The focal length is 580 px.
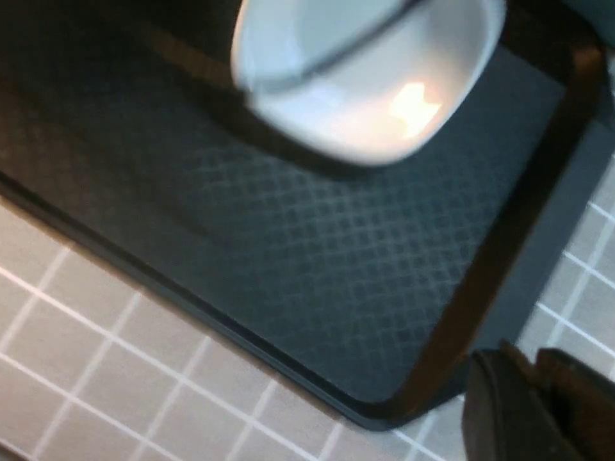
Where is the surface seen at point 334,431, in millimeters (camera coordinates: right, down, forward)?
(17, 124, 356)

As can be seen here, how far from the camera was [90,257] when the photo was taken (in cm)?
34.1

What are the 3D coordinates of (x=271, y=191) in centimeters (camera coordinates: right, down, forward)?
(-2.2, -2.4, 36.2)

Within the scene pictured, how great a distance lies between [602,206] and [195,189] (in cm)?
27.7

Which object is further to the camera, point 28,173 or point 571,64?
point 571,64

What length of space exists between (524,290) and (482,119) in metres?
0.119

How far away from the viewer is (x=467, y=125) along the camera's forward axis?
1.280ft

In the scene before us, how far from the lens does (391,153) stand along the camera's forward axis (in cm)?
35.2

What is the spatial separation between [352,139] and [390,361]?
14.0cm

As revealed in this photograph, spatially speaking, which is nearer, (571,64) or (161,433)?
(161,433)

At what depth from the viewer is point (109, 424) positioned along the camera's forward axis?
0.335 meters

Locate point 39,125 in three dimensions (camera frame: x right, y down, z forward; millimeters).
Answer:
(-157, -61, 342)

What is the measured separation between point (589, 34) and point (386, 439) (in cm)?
30.3

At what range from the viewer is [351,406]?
0.356m

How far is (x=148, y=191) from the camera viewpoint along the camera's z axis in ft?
1.147

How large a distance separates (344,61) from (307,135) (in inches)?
2.02

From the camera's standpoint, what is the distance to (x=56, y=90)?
1.134 ft

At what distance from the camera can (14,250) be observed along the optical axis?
335 millimetres

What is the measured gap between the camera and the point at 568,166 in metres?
0.373

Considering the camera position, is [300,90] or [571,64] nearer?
[300,90]

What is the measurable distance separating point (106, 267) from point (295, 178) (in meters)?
0.125
